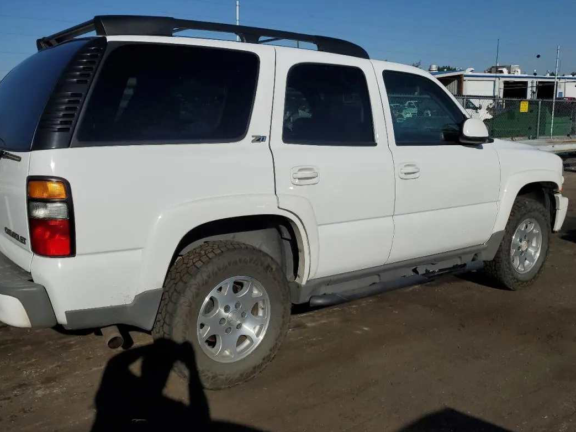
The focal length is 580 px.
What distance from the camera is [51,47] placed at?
3.56 meters

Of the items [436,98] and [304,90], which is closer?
[304,90]

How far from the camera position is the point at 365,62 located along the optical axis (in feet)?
14.1

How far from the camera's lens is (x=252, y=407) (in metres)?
3.40

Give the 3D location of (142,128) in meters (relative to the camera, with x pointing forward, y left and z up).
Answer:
(3.14, 0.80, 0.48)

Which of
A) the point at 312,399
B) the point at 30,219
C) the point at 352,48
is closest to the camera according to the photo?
the point at 30,219

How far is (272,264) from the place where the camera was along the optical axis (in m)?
3.66

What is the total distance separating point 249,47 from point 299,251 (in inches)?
53.5

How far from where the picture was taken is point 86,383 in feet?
11.9

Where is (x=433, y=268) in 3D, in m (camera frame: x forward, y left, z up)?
(4.80, -1.18, -0.42)

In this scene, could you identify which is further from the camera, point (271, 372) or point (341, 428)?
point (271, 372)

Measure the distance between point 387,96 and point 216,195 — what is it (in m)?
1.74

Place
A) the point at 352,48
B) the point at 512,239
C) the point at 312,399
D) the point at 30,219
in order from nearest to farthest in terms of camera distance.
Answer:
the point at 30,219 → the point at 312,399 → the point at 352,48 → the point at 512,239

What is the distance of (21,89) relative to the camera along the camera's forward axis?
135 inches

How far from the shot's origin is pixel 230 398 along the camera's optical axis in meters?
3.51

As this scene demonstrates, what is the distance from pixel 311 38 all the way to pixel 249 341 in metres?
2.18

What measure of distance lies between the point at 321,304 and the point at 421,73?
2.06m

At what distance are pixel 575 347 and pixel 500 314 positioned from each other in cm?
73

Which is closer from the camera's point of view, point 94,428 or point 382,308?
point 94,428

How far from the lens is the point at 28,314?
2.91 meters

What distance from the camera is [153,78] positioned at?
127 inches

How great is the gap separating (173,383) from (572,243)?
241 inches

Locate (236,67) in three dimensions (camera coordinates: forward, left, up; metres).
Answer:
(3.58, 0.32, 0.92)
